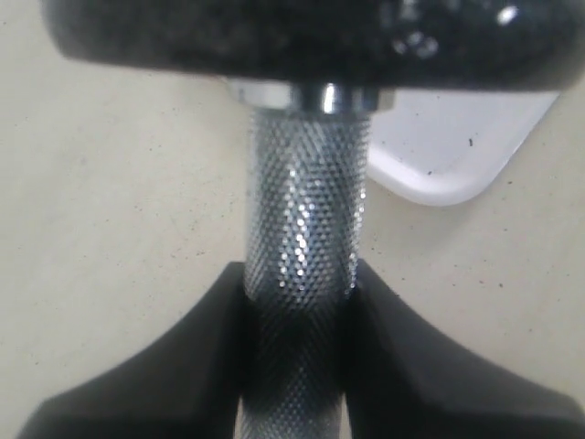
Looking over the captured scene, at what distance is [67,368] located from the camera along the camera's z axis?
23.1cm

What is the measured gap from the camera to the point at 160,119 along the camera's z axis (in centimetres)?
28.2

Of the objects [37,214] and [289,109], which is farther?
[37,214]

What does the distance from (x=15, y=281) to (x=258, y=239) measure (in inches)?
8.95

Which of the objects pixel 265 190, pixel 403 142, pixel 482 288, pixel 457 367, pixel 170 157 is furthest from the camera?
pixel 170 157

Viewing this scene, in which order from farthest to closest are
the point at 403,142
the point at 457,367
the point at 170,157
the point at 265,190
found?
the point at 170,157 → the point at 403,142 → the point at 265,190 → the point at 457,367

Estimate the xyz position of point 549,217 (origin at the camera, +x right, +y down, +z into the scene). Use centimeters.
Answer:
(11.6, 0.8, 20.4)

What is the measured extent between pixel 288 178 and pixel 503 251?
15.1 cm

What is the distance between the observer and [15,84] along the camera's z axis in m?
0.319

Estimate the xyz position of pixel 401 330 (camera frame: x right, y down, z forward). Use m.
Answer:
(0.020, 0.024, 0.083)

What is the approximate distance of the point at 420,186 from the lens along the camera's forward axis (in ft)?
0.719

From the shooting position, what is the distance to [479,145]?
0.223 meters

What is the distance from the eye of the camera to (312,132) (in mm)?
85

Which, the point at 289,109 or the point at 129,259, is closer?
the point at 289,109

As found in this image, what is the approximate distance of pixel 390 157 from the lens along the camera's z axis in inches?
9.12

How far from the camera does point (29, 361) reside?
0.780ft

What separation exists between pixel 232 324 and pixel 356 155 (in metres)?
0.043

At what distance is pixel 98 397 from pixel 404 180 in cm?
18.4

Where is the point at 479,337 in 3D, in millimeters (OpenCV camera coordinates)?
(79, 58, 191)

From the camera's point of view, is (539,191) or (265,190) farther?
(539,191)

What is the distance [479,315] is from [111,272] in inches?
7.37

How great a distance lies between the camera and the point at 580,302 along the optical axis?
18.7 centimetres
